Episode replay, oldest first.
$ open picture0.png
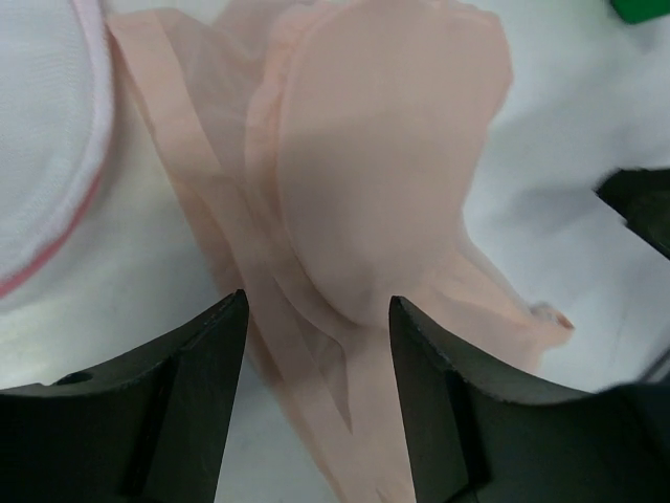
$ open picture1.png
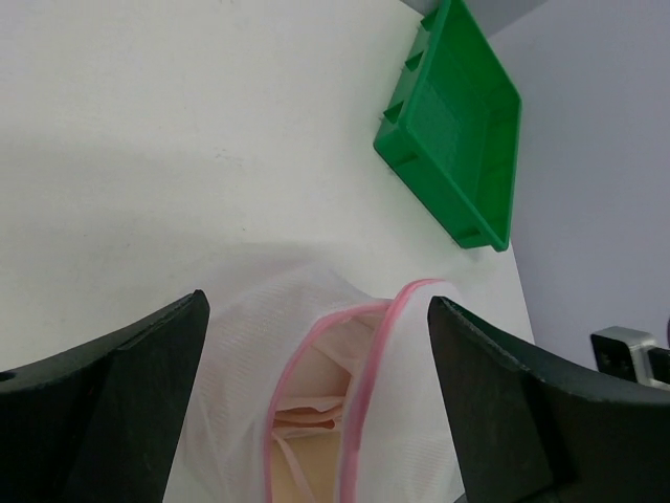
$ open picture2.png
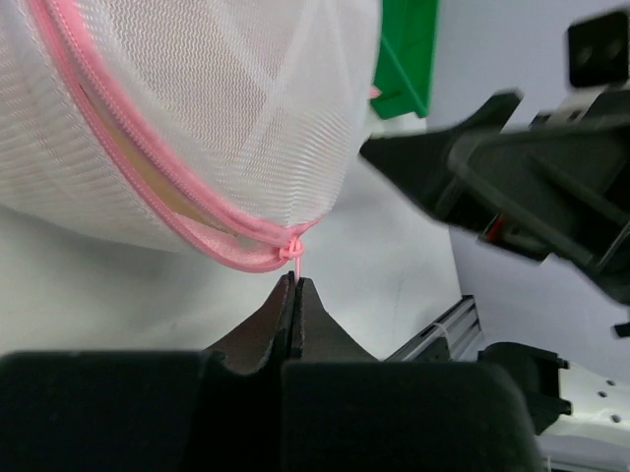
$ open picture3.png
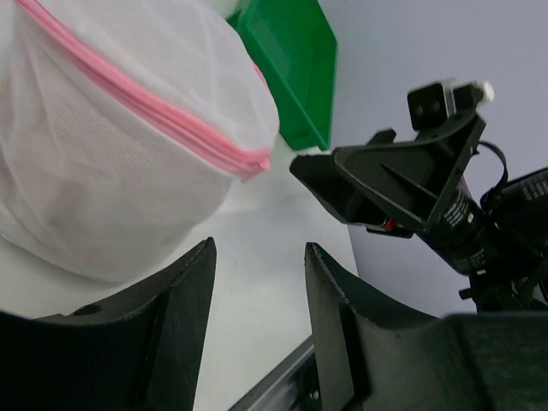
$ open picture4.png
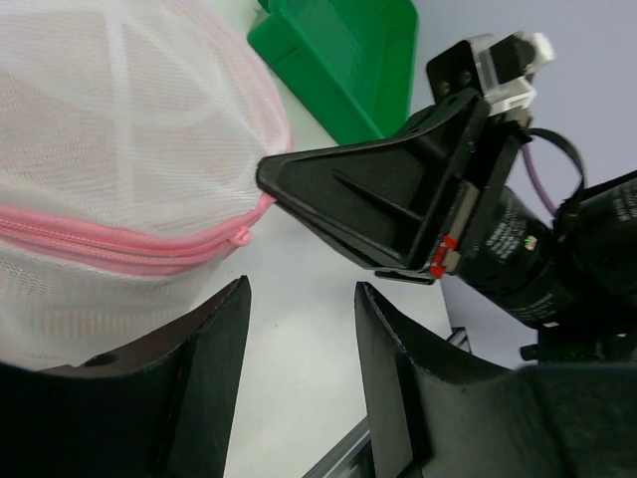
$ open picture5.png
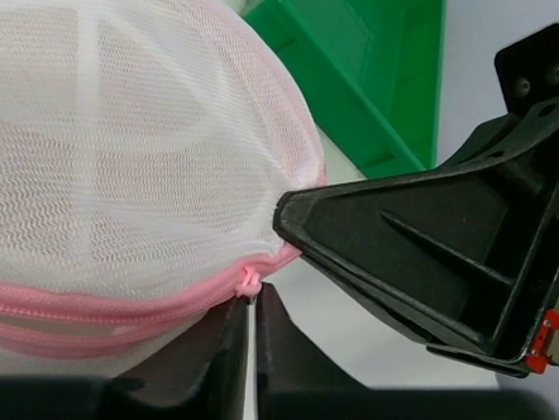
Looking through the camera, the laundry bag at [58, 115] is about 12.7 centimeters away.
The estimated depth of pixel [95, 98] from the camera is 13.3 centimeters.
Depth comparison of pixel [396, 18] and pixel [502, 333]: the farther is pixel [396, 18].
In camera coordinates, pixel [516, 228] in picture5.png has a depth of 17.2 centimeters.
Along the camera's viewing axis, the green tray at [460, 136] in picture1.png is 69.0 centimeters out.
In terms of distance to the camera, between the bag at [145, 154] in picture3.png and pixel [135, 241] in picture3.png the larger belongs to pixel [135, 241] in picture3.png.
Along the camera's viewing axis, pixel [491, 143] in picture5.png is 19.9 centimeters out.
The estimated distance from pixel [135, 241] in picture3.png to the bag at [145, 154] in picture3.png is 7.2 centimeters.
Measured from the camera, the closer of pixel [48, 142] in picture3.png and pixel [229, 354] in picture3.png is pixel [48, 142] in picture3.png.
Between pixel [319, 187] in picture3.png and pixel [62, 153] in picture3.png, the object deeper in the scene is pixel [319, 187] in picture3.png.
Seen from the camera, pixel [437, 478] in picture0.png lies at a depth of 8.3 centimeters.
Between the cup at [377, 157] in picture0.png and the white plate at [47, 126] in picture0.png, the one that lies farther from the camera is the cup.
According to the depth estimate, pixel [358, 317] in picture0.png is 19.5 centimeters from the camera.
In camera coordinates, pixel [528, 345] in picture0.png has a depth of 27.5 centimeters.
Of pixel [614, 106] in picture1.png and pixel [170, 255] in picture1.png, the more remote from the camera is pixel [614, 106] in picture1.png.
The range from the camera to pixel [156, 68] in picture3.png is 14.2 centimeters.
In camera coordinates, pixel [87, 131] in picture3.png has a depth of 14.2 centimeters.
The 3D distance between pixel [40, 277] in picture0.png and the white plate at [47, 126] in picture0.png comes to 4.9 centimeters.
